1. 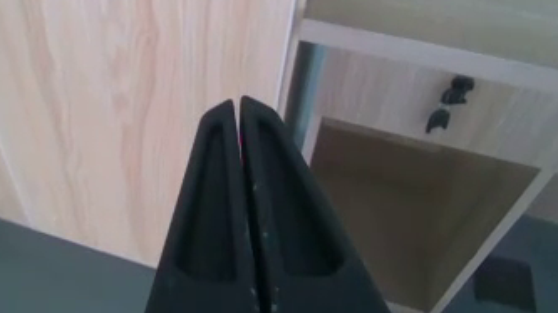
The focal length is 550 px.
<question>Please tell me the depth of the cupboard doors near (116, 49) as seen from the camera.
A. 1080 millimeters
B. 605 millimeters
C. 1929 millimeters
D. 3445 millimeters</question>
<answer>B. 605 millimeters</answer>
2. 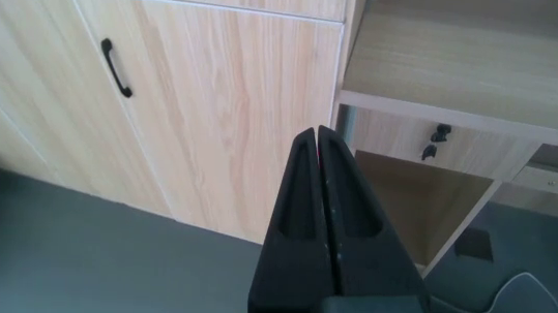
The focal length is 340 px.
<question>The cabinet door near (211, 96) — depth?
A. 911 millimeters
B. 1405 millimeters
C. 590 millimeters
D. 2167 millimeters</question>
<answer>C. 590 millimeters</answer>
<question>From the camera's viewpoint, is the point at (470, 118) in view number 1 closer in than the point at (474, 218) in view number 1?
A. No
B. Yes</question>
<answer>B. Yes</answer>
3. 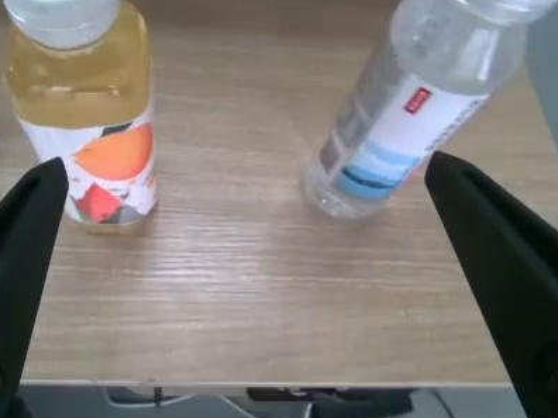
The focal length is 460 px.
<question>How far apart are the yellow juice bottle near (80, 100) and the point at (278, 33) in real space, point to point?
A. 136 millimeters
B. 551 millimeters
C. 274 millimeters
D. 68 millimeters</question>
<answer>C. 274 millimeters</answer>
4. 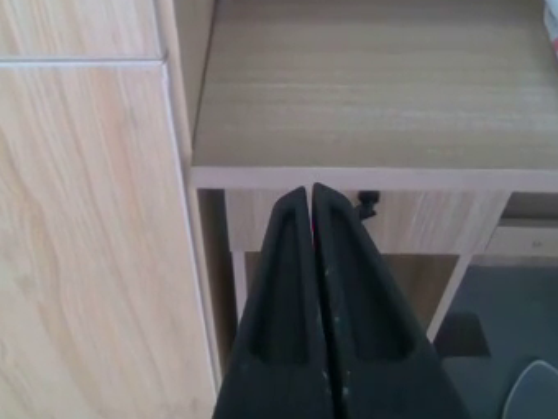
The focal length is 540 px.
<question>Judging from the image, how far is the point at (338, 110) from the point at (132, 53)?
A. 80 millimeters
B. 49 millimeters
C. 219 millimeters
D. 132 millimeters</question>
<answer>C. 219 millimeters</answer>
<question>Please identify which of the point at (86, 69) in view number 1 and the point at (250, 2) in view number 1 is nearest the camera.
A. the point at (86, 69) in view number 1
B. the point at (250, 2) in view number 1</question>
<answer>B. the point at (250, 2) in view number 1</answer>
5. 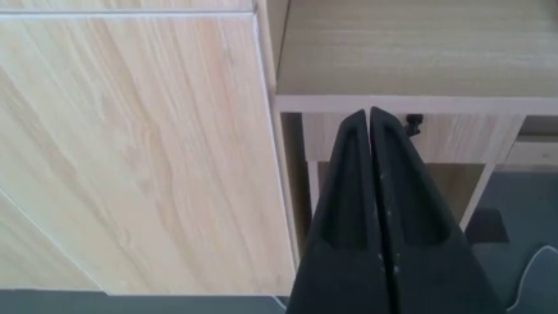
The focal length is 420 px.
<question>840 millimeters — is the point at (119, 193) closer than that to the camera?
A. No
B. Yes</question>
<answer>B. Yes</answer>
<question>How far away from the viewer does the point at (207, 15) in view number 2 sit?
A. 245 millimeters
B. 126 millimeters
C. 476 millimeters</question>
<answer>C. 476 millimeters</answer>
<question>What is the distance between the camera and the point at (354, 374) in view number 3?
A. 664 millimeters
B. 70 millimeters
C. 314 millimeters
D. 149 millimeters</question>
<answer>C. 314 millimeters</answer>
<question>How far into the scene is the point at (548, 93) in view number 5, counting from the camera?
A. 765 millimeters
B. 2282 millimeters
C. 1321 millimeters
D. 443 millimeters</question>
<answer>D. 443 millimeters</answer>
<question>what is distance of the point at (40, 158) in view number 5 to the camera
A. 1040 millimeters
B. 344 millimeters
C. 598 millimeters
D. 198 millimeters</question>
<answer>C. 598 millimeters</answer>
